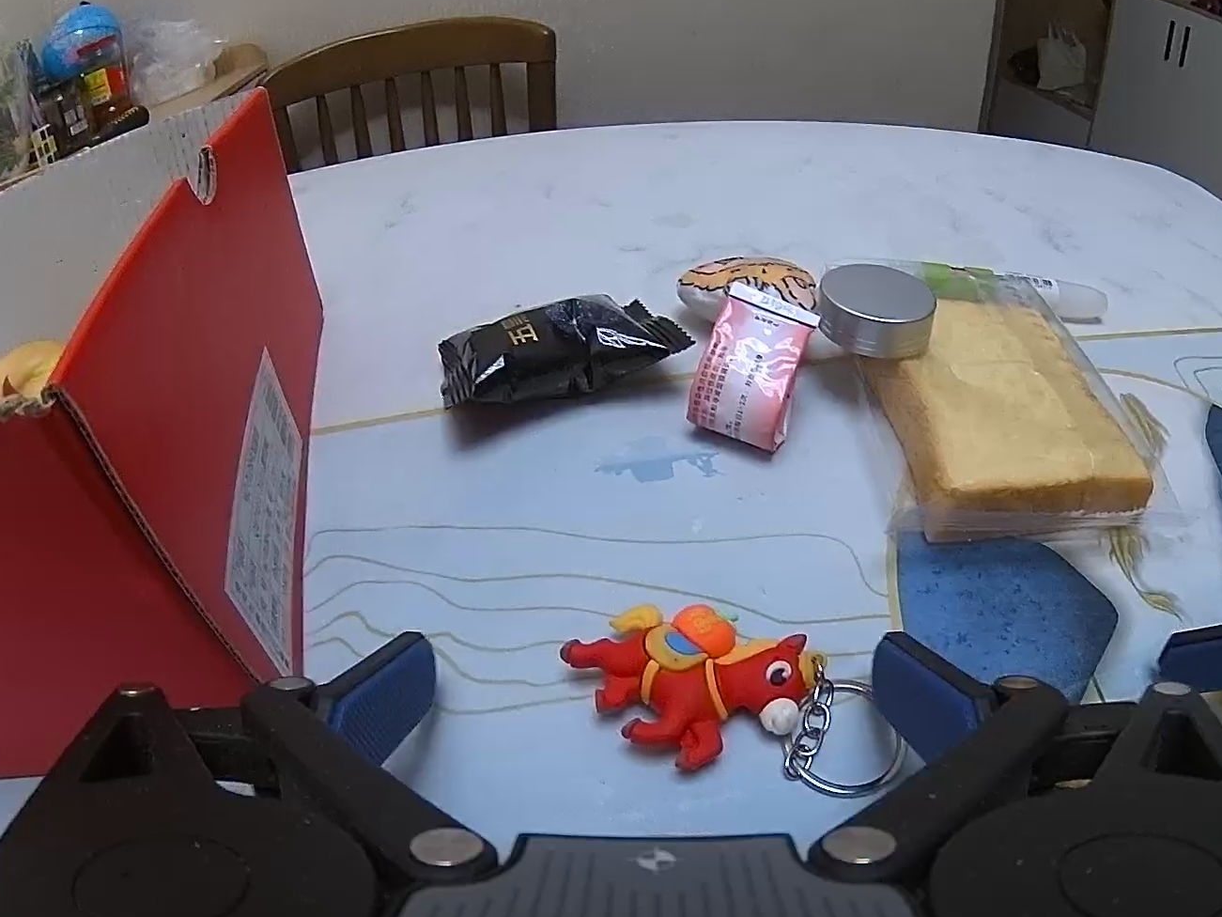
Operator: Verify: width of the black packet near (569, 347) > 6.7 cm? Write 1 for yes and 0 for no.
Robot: 0
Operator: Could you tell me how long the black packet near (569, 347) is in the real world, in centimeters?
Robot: The physical length of the black packet near (569, 347) comes to roughly 7.9 cm.
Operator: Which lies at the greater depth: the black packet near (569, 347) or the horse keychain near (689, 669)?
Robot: Between the horse keychain near (689, 669) and the black packet near (569, 347), the one that lies farther from the camera is the black packet.
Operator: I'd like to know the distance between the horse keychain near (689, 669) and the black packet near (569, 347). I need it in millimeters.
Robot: The vector from the horse keychain near (689, 669) to the black packet near (569, 347) has a length of 114 mm.
